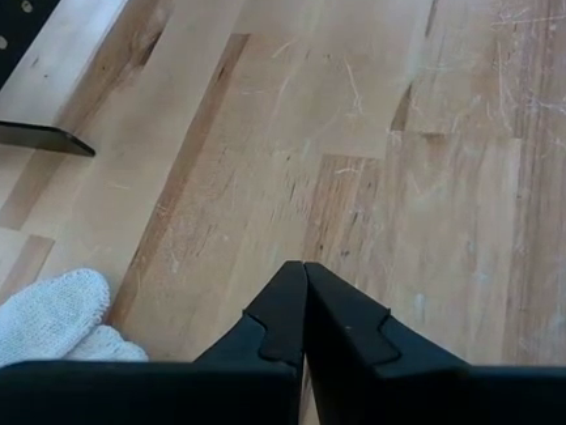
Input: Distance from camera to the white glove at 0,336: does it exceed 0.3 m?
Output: Nope
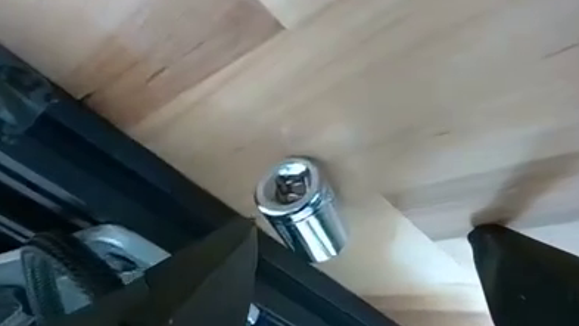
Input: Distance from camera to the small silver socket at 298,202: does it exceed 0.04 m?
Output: Yep
